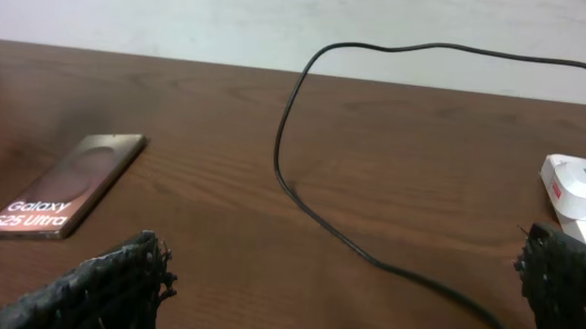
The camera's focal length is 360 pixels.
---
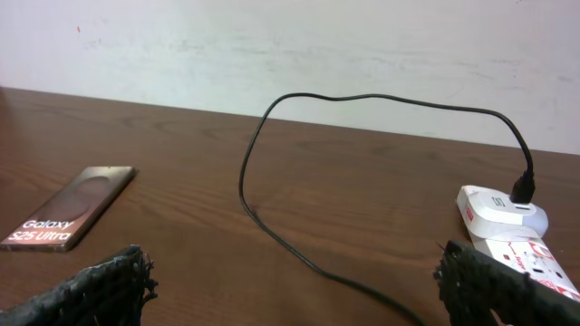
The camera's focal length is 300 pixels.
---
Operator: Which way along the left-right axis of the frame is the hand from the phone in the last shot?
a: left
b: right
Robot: b
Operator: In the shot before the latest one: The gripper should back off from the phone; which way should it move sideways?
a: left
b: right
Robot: b
